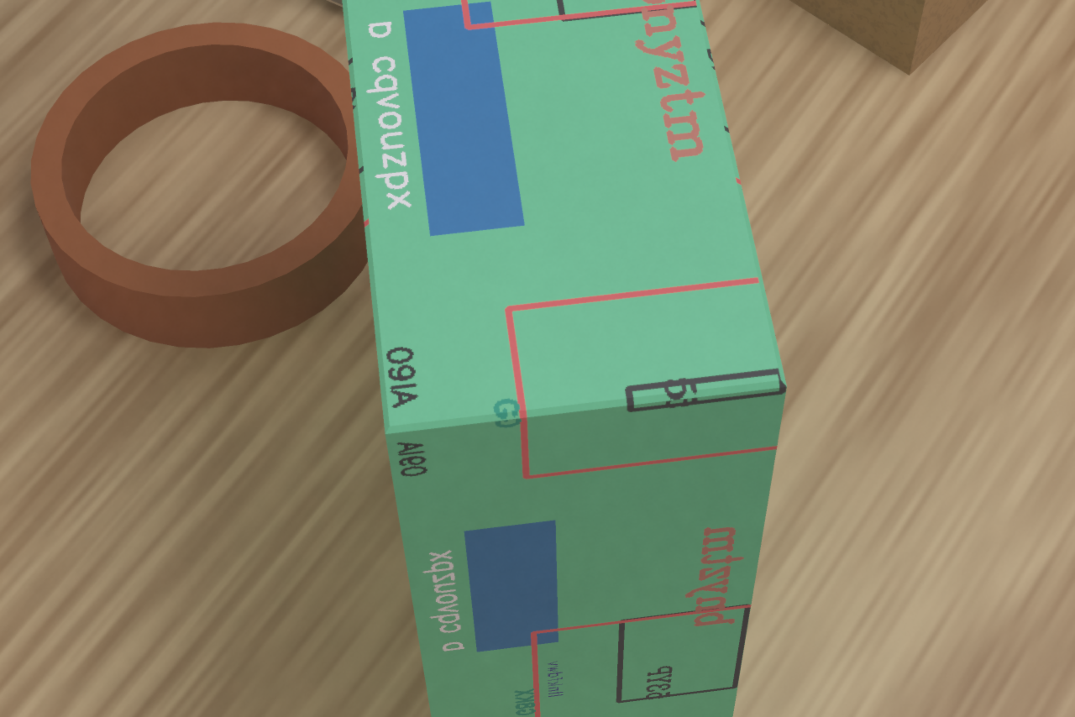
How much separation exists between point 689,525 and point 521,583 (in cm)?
3.2

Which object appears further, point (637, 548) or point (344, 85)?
point (344, 85)

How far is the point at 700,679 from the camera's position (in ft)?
1.279

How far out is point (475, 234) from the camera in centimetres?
31.6

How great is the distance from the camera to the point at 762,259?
54.3 centimetres

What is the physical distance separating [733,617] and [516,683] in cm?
4.4

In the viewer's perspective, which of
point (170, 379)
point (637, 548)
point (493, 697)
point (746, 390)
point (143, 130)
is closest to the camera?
point (746, 390)

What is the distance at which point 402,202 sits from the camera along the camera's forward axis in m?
0.319

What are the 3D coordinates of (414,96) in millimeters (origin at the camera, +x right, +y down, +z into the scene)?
(-20, -43, 331)

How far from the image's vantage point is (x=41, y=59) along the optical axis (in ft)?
1.921

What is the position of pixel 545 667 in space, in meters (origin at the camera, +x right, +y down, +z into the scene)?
(0.001, 0.057, 0.376)

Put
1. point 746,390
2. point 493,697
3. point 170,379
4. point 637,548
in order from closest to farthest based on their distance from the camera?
1. point 746,390
2. point 637,548
3. point 493,697
4. point 170,379

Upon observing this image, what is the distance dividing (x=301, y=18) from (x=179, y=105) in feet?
0.153

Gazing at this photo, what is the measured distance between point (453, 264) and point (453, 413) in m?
0.027

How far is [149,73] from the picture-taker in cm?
55.8

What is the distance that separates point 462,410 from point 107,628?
0.219m

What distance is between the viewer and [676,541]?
0.339m

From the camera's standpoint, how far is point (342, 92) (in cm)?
54.6

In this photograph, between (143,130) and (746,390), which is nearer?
(746,390)

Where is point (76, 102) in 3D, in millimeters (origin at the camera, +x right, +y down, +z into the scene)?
(-125, -69, 546)

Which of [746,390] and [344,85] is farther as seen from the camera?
[344,85]

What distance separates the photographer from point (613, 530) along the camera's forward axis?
332 millimetres
